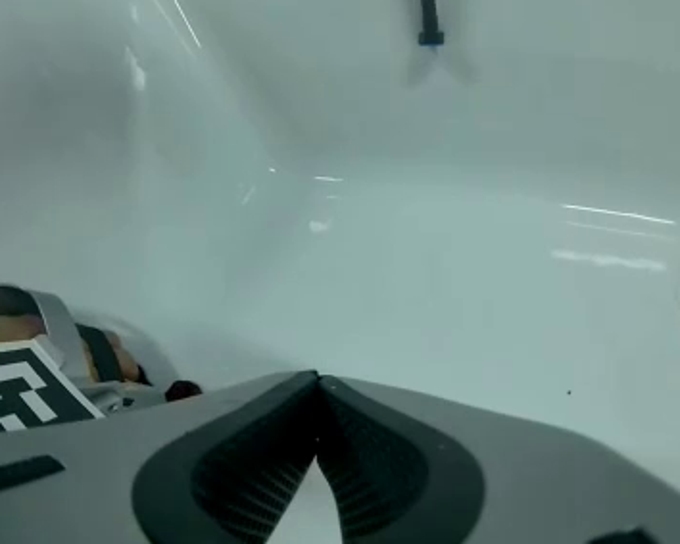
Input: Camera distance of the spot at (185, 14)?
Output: 25.2 centimetres
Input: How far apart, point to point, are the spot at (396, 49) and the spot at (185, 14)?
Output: 27.1 centimetres
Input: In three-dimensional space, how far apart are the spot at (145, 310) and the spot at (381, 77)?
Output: 35.7 centimetres
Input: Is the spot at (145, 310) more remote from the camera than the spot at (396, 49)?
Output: yes
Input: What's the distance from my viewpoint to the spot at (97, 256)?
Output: 24.1 centimetres
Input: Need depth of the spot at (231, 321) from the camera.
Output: 29.5 centimetres
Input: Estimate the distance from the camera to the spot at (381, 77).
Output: 26.4 centimetres
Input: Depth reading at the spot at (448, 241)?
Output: 28.3 centimetres
